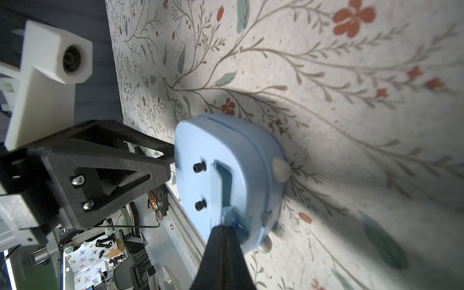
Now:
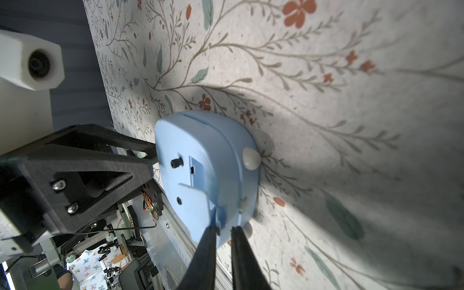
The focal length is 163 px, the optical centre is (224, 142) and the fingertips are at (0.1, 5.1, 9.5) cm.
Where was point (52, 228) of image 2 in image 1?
[66, 222]
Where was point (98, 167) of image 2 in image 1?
[118, 165]
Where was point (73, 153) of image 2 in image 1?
[96, 149]
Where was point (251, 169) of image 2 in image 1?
[280, 181]
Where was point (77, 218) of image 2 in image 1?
[91, 215]
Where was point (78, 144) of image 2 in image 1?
[98, 139]
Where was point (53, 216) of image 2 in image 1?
[68, 211]
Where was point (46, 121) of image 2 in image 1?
[68, 115]
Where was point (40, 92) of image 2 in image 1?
[67, 86]
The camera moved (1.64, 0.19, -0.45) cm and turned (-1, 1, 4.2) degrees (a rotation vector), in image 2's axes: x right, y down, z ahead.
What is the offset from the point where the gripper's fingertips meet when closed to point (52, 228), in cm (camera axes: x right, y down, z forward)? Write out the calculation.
Match in image 1: (66, 222)
Lens distortion: small
Without the rotation = (66, 222) rotated by (1, -1, -4.2) degrees = (68, 231)
Shift in x = 68 - 52 = 16 px
Pixels from centre = 68 - 224 = -156 px
Depth = (focal length · move right - pixels from centre · move ahead) / shift = (163 · 1.64 - (-156) · (-0.45)) / 16 = (267.32 - 70.2) / 16 = 197.12 / 16 = 12.3 cm
Right of the camera ≈ -13.1 cm
Down from the camera ≈ 6.1 cm
From the fingertips = (right, down, depth) - fingertips = (-13.1, 6.1, 12.3) - (0.1, 5.1, 9.5) = (-13.2, 1.0, 2.8) cm
Between the fingers? no
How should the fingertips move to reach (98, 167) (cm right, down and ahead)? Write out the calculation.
Match in image 1: (118, 165)
Lens distortion: small
Without the rotation = (118, 165) rotated by (1, -1, -4.2) degrees = (116, 170)
Shift in x = 116 - 98 = 18 px
Pixels from centre = 116 - 224 = -108 px
Depth = (focal length · move right - pixels from centre · move ahead) / shift = (163 · 1.64 - (-108) · (-0.45)) / 18 = (267.32 - 48.6) / 18 = 218.72 / 18 = 12.2 cm
Right of the camera = (x - centre x) · depth / focal length = (98 - 224) · 12.2 / 163 = -9.4 cm
Down from the camera = (y - centre y) · depth / focal length = (167 - 142) · 12.2 / 163 = 1.9 cm
From the fingertips = (right, down, depth) - fingertips = (-9.4, 1.9, 12.2) - (0.1, 5.1, 9.5) = (-9.5, -3.2, 2.7) cm
Between the fingers? no
